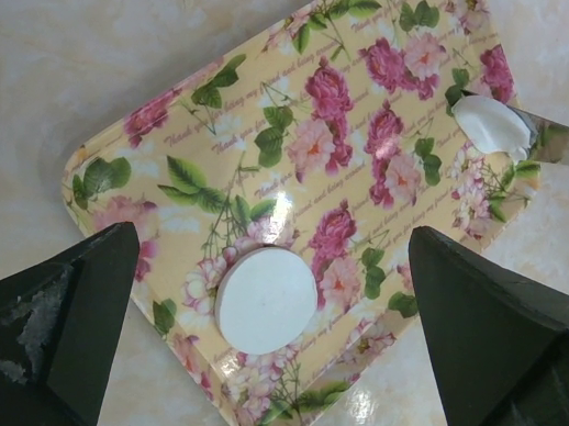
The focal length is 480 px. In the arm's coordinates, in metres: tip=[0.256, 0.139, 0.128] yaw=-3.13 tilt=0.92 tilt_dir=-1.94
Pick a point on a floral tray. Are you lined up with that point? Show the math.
Floral tray: pixel (301, 150)
Where the gripper would land if lowered straight down: (175, 206)
Gap right in the picture ~ 0.075 m
Gap up in the picture ~ 0.029 m
Picture right, in the arm's axes = (cos(yaw), sin(yaw)) = (cos(-3.13), sin(-3.13)) = (-1.000, -0.012)
Picture up, in the arm's axes = (-sin(yaw), cos(yaw)) = (0.012, -1.000)
Move = gap right * picture right + gap up * picture up = 0.075 * (-1.000, -0.012) + 0.029 * (0.012, -1.000) = (-0.075, -0.030) m
New position = tip + move = (0.256, 0.139) + (-0.075, -0.030) = (0.181, 0.109) m
Distance to move = sqrt((-0.075)**2 + (-0.030)**2) = 0.081 m
Lined up (within 0.02 m)? 0.081 >= 0.02, so no
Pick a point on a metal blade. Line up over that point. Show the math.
Metal blade: pixel (564, 145)
Where the gripper would land if lowered straight down: (175, 206)
Gap right in the picture ~ 0.222 m
Gap up in the picture ~ 0.033 m
Picture right, in the arm's axes = (cos(yaw), sin(yaw)) = (cos(-3.13), sin(-3.13)) = (-1.000, -0.012)
Picture up, in the arm's axes = (-sin(yaw), cos(yaw)) = (0.012, -1.000)
Move = gap right * picture right + gap up * picture up = 0.222 * (-1.000, -0.012) + 0.033 * (0.012, -1.000) = (-0.222, -0.036) m
New position = tip + move = (0.256, 0.139) + (-0.222, -0.036) = (0.034, 0.103) m
Distance to move = sqrt((-0.222)**2 + (-0.036)**2) = 0.225 m
Lined up to begin with (within 0.02 m)? 0.225 >= 0.02, so no
